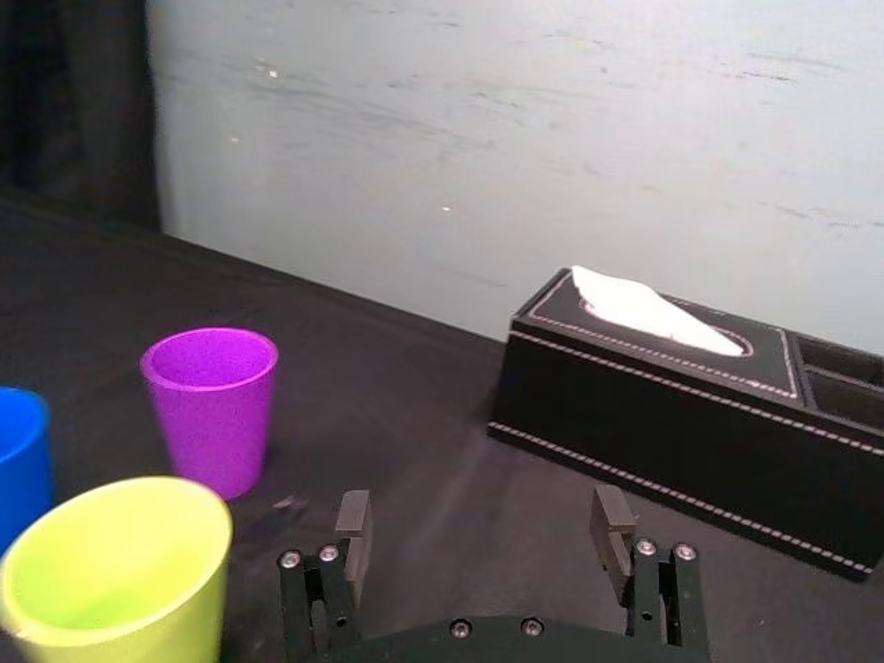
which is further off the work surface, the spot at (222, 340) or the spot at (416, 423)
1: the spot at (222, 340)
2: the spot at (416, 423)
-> 1
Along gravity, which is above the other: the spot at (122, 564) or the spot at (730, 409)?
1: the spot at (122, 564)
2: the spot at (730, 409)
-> 2
